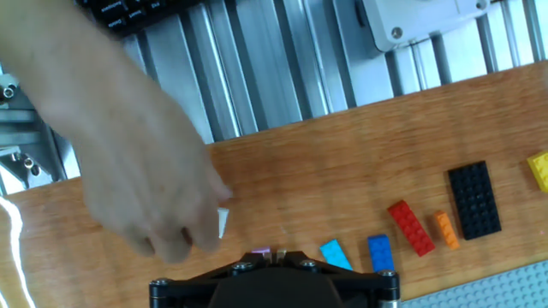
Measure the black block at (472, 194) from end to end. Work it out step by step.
Physical span ≈ 6.3 cm
Edge pixels: (466, 166), (483, 236)
Span in the image = sqrt((483 - 466)^2 + (236 - 166)^2) = 72 px
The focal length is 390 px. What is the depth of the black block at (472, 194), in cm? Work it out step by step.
Distance = focal length * physical span / span in the image = 390 * 6.3 / 72 = 34.1 cm
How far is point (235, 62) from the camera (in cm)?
33.2
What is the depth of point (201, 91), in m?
0.335
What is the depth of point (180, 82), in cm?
33.5
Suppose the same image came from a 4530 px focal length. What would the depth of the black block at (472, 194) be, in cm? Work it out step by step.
Distance = focal length * physical span / span in the image = 4530 * 6.3 / 72 = 396.4 cm
